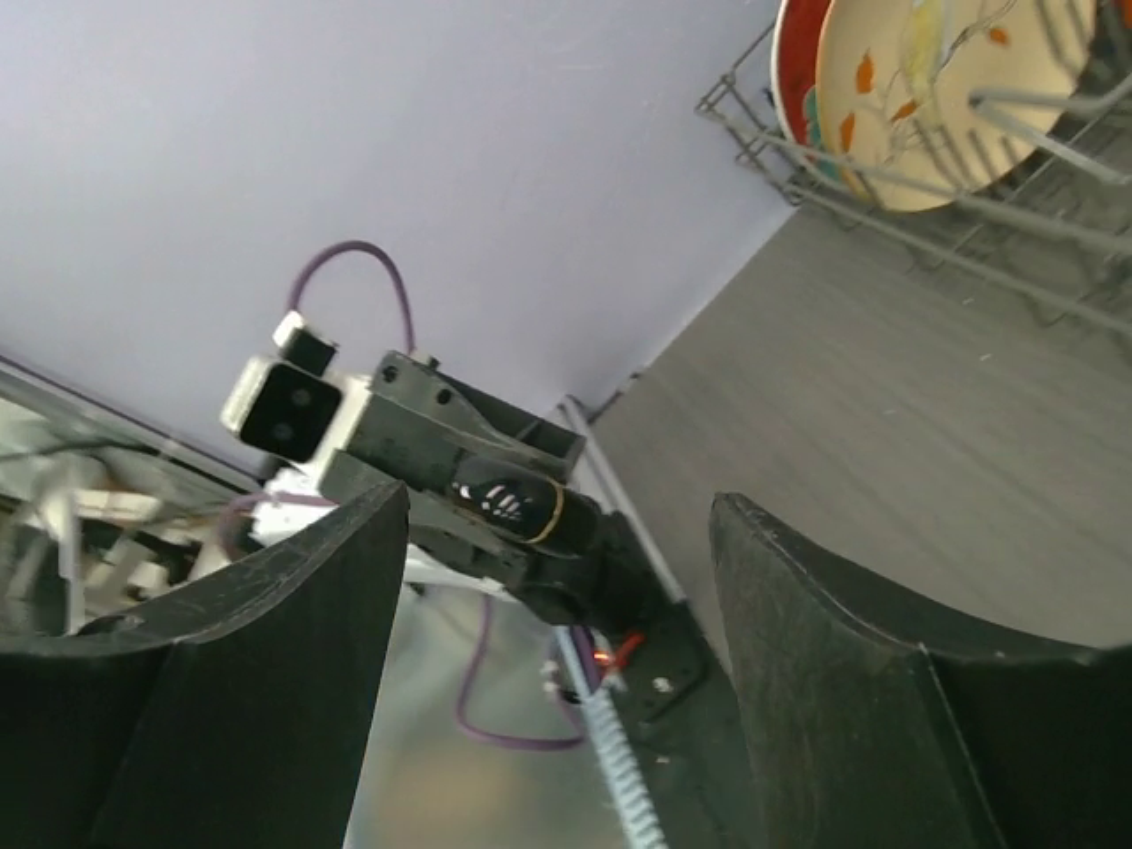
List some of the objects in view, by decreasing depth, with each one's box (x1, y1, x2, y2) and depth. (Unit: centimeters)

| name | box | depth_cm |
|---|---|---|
| metal wire dish rack | [695, 0, 1132, 354] | 48.4 |
| yellow plate | [815, 0, 1097, 212] | 48.4 |
| red plate | [771, 0, 831, 147] | 47.2 |

